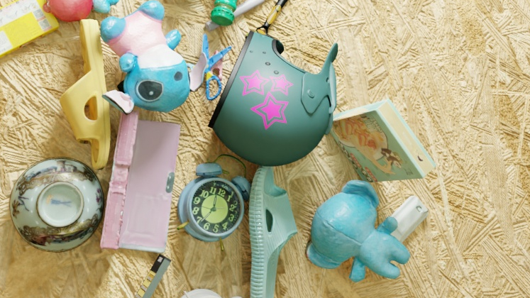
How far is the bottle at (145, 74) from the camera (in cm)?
117.8
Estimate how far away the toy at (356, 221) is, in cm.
118.7
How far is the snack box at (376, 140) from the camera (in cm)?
118.0
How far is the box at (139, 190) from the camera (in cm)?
110.9
